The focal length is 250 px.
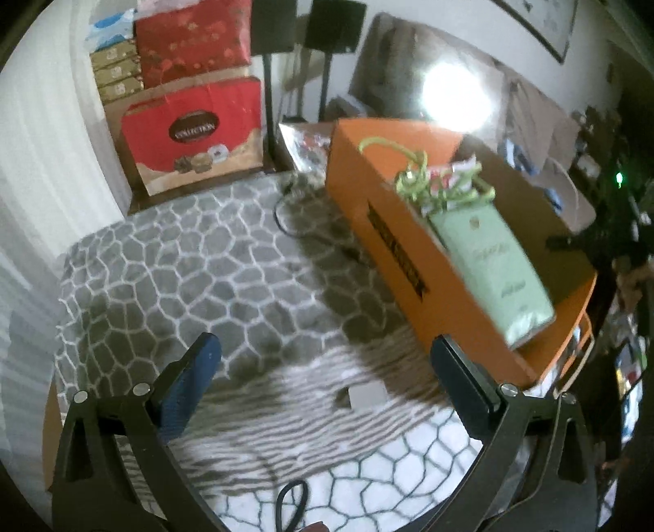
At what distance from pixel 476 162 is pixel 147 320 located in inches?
18.45

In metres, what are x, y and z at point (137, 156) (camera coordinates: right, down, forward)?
(-0.421, -0.242, 0.417)

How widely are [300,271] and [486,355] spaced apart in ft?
0.566

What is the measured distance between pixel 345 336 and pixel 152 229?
0.243m

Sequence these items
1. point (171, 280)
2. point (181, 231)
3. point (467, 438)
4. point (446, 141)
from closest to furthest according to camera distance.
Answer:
point (467, 438) < point (171, 280) < point (181, 231) < point (446, 141)

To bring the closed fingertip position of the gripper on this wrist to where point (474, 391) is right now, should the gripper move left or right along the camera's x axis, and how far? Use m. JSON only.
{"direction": "right", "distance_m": 0.051}

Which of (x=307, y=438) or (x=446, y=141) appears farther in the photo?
(x=446, y=141)

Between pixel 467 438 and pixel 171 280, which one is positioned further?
pixel 171 280

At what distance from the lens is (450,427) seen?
0.159 m

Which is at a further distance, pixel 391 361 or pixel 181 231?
pixel 181 231

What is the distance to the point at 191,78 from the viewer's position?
0.407 m

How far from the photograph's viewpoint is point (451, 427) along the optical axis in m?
0.159

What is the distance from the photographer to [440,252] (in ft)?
0.484

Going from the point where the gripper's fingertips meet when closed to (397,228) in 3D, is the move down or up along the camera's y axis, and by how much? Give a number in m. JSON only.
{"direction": "up", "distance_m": 0.062}

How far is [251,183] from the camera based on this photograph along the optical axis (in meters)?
0.298

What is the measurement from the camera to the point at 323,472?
13.7cm

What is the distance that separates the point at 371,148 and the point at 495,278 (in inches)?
8.24

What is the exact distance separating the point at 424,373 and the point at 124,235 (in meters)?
0.354

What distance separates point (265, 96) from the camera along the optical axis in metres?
0.685

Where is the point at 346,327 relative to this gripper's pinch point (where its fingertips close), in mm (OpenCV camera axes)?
(18, 19, 78)

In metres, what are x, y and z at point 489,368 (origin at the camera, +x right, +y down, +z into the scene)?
(0.106, 0.067, 0.127)

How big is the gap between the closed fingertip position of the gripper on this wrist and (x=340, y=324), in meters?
0.082

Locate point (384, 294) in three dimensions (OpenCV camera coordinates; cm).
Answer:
(5.6, 2.9, 23.1)

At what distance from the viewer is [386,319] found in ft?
0.710

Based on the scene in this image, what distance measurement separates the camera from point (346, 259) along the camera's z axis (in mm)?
250

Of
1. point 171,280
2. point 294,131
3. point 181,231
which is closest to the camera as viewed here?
point 171,280

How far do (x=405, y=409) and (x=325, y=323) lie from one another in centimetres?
9.9
